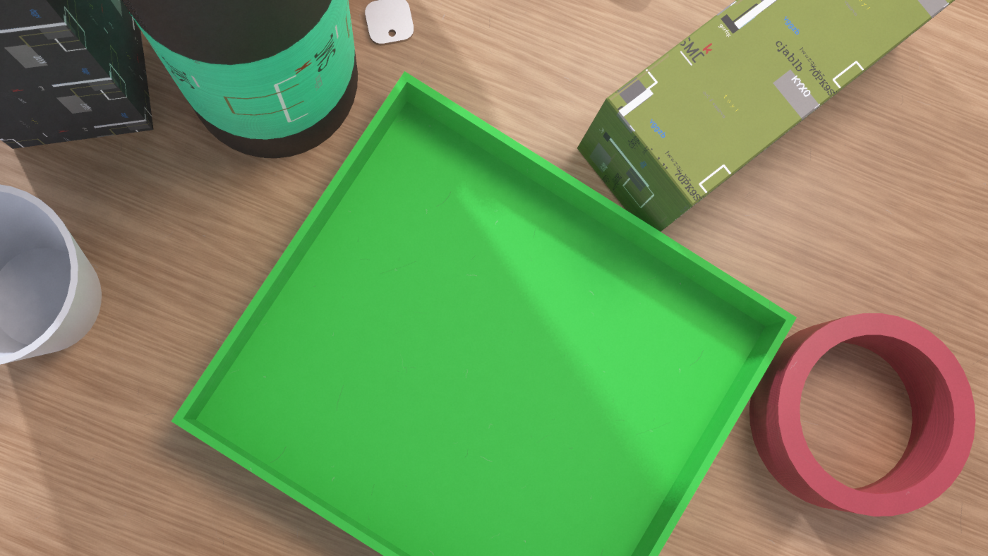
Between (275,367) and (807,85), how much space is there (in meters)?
0.29

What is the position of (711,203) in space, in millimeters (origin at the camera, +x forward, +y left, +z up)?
(623, -115, 39)

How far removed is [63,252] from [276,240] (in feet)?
0.34

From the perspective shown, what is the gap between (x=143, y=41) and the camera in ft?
2.01

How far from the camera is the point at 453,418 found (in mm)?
595

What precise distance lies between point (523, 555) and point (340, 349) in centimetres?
13.8

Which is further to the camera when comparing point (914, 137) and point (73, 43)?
point (914, 137)

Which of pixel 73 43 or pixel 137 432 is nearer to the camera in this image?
pixel 73 43

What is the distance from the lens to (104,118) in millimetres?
573

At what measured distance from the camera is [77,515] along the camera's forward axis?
579mm

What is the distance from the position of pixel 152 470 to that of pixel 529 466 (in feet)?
0.61

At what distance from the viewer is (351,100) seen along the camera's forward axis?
60.8cm

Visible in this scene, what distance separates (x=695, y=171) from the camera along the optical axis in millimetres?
527

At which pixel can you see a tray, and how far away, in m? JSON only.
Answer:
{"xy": [483, 353], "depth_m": 0.600}

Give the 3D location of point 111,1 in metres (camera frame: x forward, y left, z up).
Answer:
(0.545, 0.177, 0.128)

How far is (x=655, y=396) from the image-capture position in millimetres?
604

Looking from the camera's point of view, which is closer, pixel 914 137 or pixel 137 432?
pixel 137 432

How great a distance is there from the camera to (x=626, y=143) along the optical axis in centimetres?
54.7
